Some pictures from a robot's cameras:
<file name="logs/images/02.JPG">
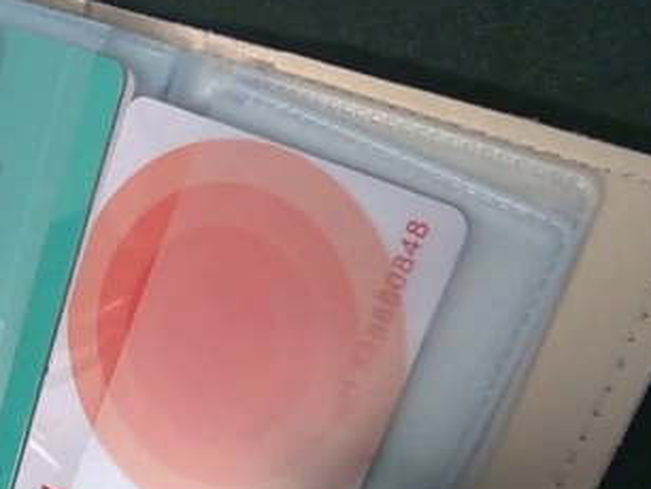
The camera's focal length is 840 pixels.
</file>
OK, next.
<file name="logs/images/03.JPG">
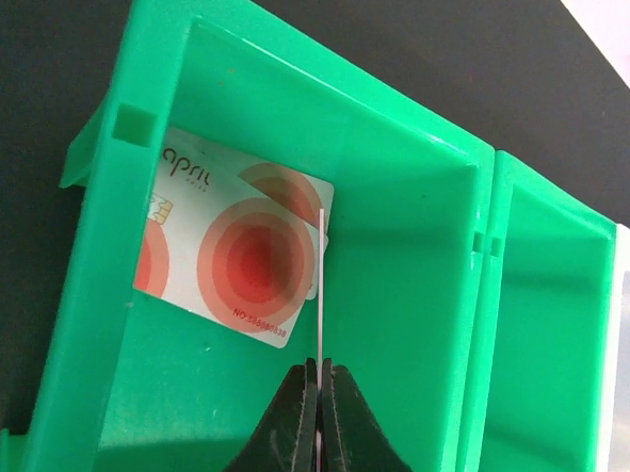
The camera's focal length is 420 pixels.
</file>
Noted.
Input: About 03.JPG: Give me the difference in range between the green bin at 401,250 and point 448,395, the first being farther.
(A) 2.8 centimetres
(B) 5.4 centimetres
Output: A
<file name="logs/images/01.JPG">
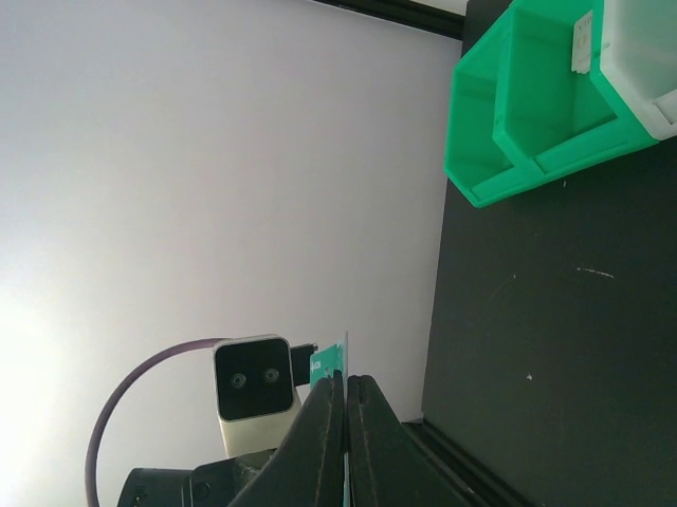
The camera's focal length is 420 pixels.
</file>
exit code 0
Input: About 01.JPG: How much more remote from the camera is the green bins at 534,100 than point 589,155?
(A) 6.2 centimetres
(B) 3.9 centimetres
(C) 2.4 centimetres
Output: A
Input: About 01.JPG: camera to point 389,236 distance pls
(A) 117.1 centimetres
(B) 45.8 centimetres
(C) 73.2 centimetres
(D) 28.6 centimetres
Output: C
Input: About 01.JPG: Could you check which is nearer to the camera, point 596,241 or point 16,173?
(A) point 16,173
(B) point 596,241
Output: B
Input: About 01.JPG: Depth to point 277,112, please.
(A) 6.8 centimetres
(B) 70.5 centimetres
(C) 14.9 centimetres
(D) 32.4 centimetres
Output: B
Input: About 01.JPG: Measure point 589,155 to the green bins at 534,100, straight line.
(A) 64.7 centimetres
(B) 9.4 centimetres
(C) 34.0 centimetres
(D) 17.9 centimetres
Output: B
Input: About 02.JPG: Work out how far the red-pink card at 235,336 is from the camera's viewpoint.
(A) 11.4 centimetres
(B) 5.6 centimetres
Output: A
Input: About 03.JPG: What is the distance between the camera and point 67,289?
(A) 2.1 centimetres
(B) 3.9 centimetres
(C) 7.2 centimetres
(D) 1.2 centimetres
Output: C
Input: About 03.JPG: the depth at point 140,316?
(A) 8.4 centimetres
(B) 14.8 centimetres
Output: B
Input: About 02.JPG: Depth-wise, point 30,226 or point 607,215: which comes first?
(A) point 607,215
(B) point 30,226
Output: A
